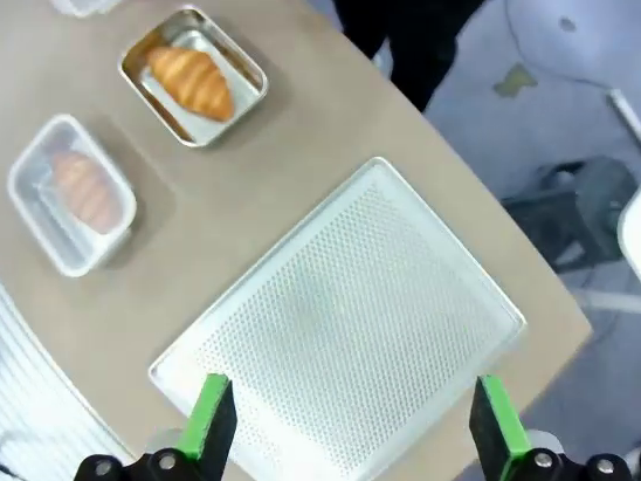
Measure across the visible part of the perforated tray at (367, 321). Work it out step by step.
Physical size ≈ 30.5 cm
Edge pixels: (260, 261), (421, 433)
Apparent size = sqrt((421 - 260)^2 + (433 - 261)^2) = 236 px
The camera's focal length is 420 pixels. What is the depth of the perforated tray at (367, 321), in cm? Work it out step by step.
Depth = focal length * physical size / apparent size = 420 * 30.5 / 236 = 54.3 cm
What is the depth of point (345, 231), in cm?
52.1
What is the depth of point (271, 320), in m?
0.512
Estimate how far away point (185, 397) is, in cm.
50.0
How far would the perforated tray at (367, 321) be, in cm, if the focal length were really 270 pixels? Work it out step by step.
Depth = focal length * physical size / apparent size = 270 * 30.5 / 236 = 34.9 cm
